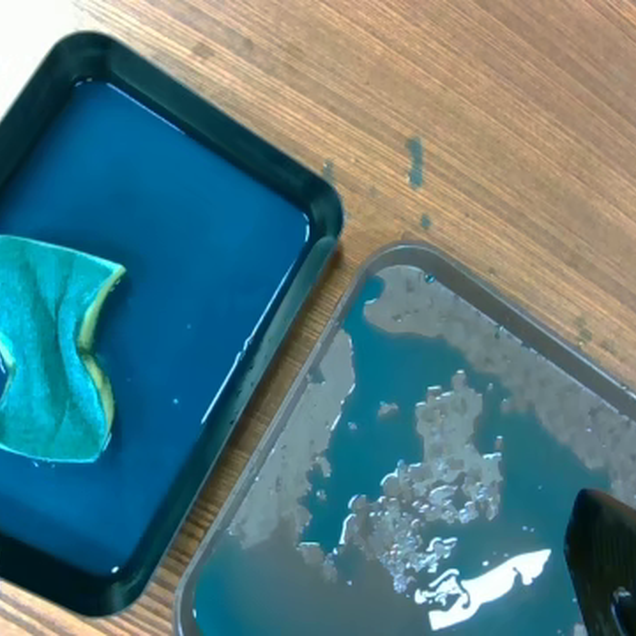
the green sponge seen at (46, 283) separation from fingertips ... 9.6 in
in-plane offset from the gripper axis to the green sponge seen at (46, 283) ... left: 4.8 in, down: 1.7 in
